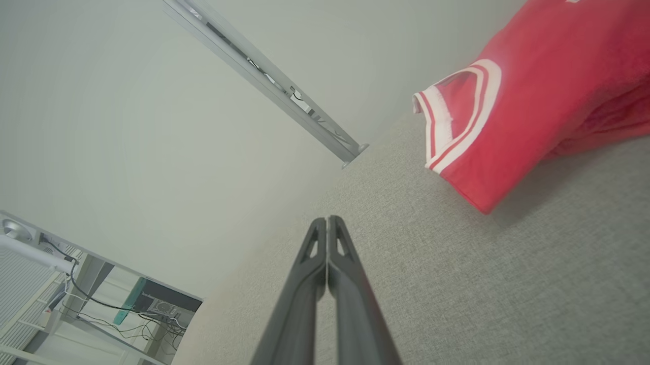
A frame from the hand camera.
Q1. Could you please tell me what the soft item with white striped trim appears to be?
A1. It appears to be a red garment, such as a shirt.

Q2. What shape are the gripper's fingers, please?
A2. Long and tapered

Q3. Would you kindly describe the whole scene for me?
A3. A tilted wrist-camera view shows a gripper above a grey, fabric-like surface, with a red garment with white trim lying on it at the right. A pale wall or panel with a metal rail stands behind the surface. At the lower left, there are cables, white frames and other equipment in the background.

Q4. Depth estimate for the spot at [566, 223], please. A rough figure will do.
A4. 137 mm.

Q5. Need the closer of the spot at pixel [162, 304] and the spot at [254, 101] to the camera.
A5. The spot at [254, 101].

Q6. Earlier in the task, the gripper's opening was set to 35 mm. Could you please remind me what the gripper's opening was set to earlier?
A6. The gripper's opening was set to 35 mm.

